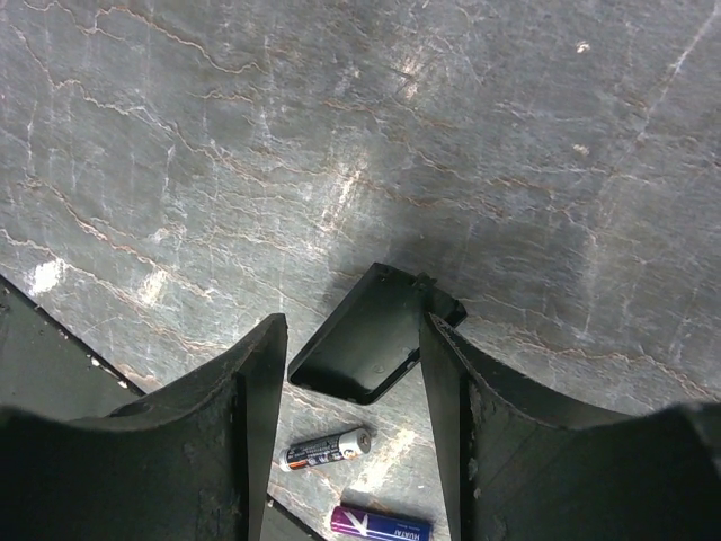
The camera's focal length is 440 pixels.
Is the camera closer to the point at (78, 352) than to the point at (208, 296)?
no
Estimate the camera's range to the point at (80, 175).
19 cm
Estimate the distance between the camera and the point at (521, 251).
14 cm
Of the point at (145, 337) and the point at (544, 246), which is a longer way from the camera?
the point at (145, 337)
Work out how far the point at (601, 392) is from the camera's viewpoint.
14 cm
